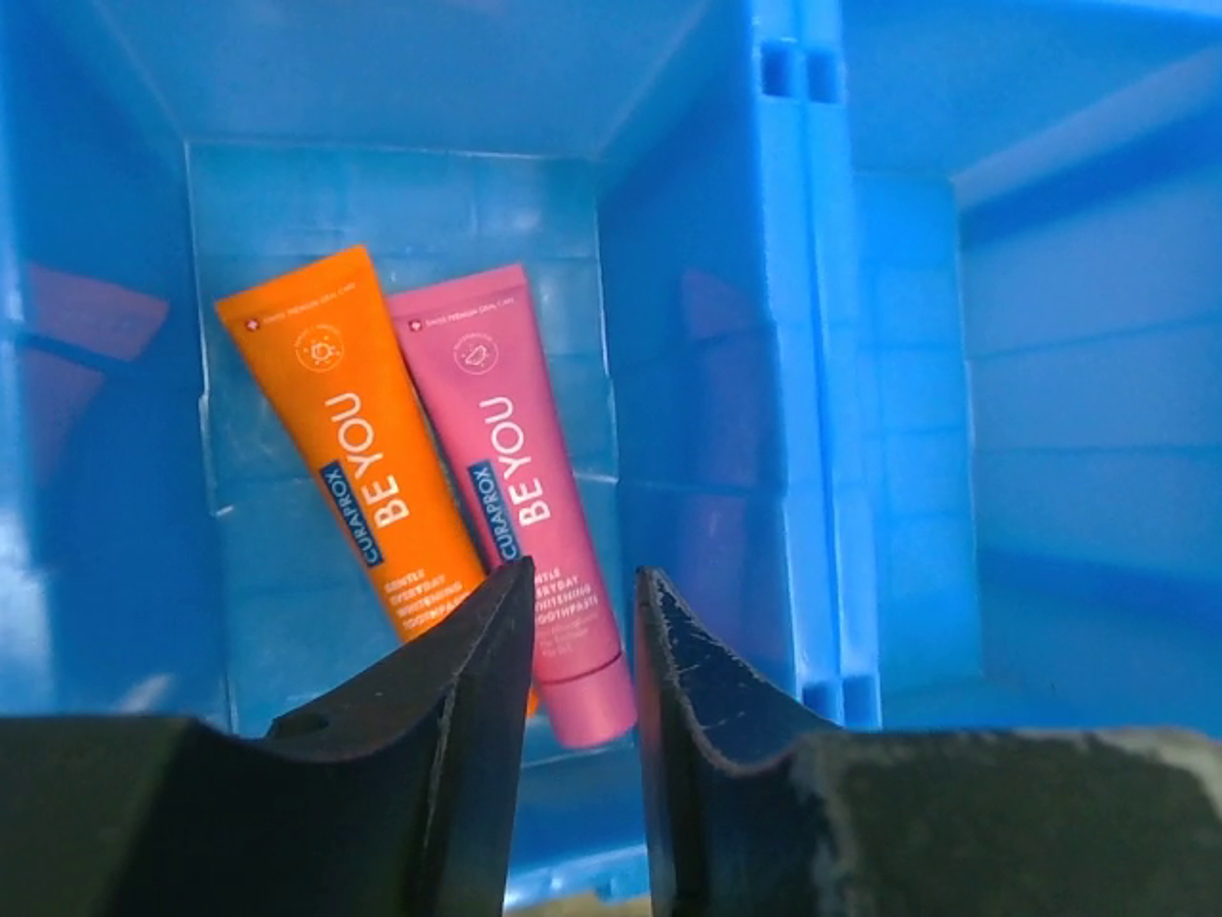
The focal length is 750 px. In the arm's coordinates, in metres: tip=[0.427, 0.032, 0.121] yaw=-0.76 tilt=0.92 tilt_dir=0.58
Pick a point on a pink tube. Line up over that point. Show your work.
Pink tube: pixel (468, 333)
Where the gripper would land: (514, 556)
Gap right in the image ≈ -0.013 m
Gap up in the image ≈ 0.069 m
Image right, in the arm's axes = (cos(yaw), sin(yaw)) = (cos(-0.76), sin(-0.76)) = (0.725, -0.689)
Image up, in the arm's axes = (-sin(yaw), cos(yaw)) = (0.689, 0.725)
Move = gap right · image right + gap up · image up = -0.013 · (0.725, -0.689) + 0.069 · (0.689, 0.725) = (0.038, 0.059) m
Goal = tip + move = (0.427, 0.032) + (0.038, 0.059) = (0.465, 0.091) m
Distance to move = √(0.038² + 0.059²) = 0.070 m
Lined up already (within 0.02 m)? 0.070 ≥ 0.02, so no
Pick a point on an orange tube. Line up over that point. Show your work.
Orange tube: pixel (312, 333)
Where the gripper would land: (514, 556)
Gap right in the image ≈ -0.058 m
Gap up in the image ≈ 0.064 m
Image right, in the arm's axes = (cos(yaw), sin(yaw)) = (cos(-0.76), sin(-0.76)) = (0.725, -0.689)
Image up, in the arm's axes = (-sin(yaw), cos(yaw)) = (0.689, 0.725)
Move = gap right · image right + gap up · image up = -0.058 · (0.725, -0.689) + 0.064 · (0.689, 0.725) = (0.002, 0.086) m
Goal = tip + move = (0.427, 0.032) + (0.002, 0.086) = (0.429, 0.118) m
Distance to move = √(0.002² + 0.086²) = 0.086 m
Lined up already (within 0.02 m)? 0.086 ≥ 0.02, so no
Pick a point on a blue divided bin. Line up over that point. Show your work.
Blue divided bin: pixel (875, 262)
Where the gripper would land: (514, 556)
Gap right in the image ≈ 0.144 m
Gap up in the image ≈ 0.110 m
Image right, in the arm's axes = (cos(yaw), sin(yaw)) = (cos(-0.76), sin(-0.76)) = (0.725, -0.689)
Image up, in the arm's axes = (-sin(yaw), cos(yaw)) = (0.689, 0.725)
Move = gap right · image right + gap up · image up = 0.144 · (0.725, -0.689) + 0.110 · (0.689, 0.725) = (0.180, -0.019) m
Goal = tip + move = (0.427, 0.032) + (0.180, -0.019) = (0.607, 0.013) m
Distance to move = √(0.180² + (-0.019)²) = 0.181 m
Lined up already (within 0.02 m)? 0.181 ≥ 0.02, so no
